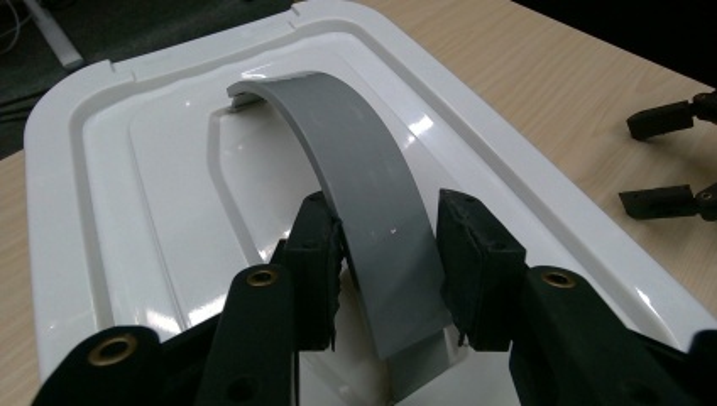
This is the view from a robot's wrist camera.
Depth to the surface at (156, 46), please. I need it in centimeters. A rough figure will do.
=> 143 cm or so.
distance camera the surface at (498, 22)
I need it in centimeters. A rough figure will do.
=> Its depth is about 42 cm.
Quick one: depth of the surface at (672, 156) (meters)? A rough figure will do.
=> About 0.31 m from the camera.
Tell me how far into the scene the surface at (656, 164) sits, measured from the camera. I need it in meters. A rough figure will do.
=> 0.31 m or so.
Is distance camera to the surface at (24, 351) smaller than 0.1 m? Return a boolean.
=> false
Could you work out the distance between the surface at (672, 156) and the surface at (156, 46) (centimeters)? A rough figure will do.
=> It's about 164 cm.
